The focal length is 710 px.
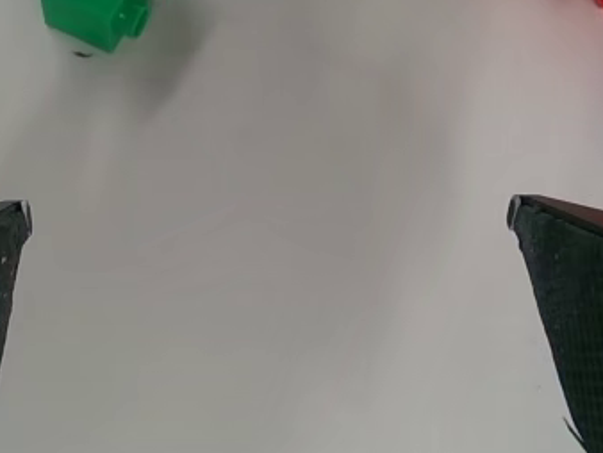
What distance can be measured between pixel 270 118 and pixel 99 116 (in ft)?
0.141

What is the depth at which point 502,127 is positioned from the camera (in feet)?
0.616

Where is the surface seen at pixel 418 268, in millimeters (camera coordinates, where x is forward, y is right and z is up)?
(170, 27, -10)

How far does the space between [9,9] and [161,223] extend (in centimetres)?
7.2

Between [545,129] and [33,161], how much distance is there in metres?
0.131

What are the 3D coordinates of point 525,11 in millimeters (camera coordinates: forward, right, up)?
(199, 63, 61)

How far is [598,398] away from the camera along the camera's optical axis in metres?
0.086

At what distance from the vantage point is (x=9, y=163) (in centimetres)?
16.3

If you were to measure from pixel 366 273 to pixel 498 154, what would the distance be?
0.049m

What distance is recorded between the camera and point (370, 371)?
0.161 m

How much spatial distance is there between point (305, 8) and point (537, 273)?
11.5 cm

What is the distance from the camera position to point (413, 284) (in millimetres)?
168

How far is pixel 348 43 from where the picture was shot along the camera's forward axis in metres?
0.189

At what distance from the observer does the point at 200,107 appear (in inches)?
6.93

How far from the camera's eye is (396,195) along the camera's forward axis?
0.579 ft

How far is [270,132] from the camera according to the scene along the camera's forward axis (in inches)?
6.98

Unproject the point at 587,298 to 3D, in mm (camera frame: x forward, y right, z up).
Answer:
(88, 34, -8)
